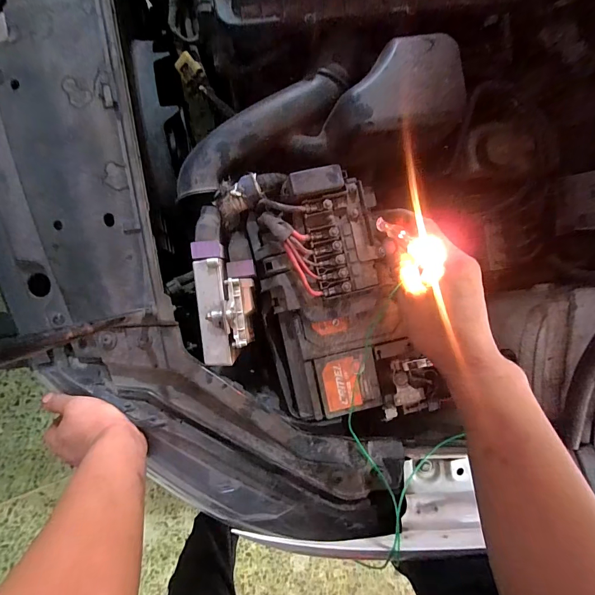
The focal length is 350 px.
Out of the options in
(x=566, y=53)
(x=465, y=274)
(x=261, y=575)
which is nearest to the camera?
(x=465, y=274)

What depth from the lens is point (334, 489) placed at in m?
0.44

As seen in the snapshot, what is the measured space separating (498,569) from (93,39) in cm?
63.1

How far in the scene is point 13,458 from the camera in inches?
41.38

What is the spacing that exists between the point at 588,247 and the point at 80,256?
0.65 m

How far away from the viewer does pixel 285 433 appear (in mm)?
427

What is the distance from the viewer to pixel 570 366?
1.386 ft

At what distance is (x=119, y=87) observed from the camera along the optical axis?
38.9 cm

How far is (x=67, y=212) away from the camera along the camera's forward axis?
406mm

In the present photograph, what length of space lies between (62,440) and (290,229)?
35.7cm

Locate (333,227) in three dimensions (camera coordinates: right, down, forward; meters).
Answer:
(0.042, -0.082, 0.410)

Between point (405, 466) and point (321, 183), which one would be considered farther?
point (405, 466)

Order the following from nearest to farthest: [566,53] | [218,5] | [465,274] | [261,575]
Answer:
[465,274]
[218,5]
[566,53]
[261,575]

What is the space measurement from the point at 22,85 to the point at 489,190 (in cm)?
61.8

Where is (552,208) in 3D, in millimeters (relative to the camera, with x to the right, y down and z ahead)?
(380, -133, 525)

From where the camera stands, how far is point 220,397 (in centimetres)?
42.2

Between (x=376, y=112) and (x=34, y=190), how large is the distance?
0.40m

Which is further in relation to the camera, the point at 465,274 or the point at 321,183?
the point at 321,183

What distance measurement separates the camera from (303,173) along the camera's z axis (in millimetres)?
393

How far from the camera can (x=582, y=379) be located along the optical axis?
1.284 feet

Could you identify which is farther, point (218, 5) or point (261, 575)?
point (261, 575)

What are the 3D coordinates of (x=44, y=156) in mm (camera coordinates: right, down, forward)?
(-292, -163, 406)

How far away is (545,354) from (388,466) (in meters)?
0.24
